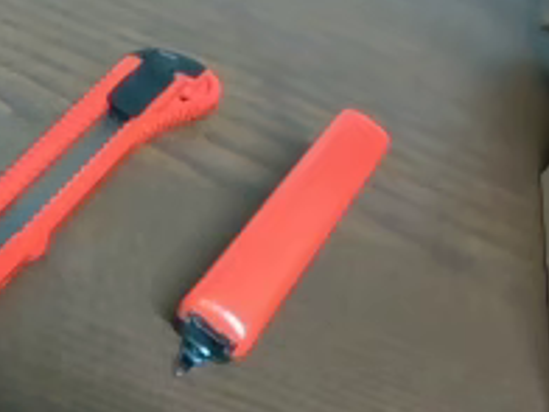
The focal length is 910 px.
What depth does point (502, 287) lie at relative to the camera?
14.12 inches

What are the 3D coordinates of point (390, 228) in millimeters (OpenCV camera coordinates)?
(40, 8, 353)

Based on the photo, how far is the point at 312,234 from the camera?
284 millimetres

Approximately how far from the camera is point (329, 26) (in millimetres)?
424

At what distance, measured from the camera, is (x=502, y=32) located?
19.19 inches

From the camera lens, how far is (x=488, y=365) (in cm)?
33.0

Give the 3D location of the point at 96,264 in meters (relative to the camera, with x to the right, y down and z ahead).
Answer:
(-0.056, 0.018, 0.282)

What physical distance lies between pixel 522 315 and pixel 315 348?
0.09m

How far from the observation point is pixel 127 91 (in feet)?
1.04

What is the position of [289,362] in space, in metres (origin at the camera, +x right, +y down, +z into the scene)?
(0.003, 0.048, 0.292)

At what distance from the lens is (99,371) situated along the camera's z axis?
0.26 metres

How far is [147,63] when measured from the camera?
0.33 meters

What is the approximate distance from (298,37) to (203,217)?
12.7 cm

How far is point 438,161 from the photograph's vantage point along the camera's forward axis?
1.289 feet

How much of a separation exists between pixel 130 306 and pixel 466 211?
0.513 feet

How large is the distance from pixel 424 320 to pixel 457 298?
21mm
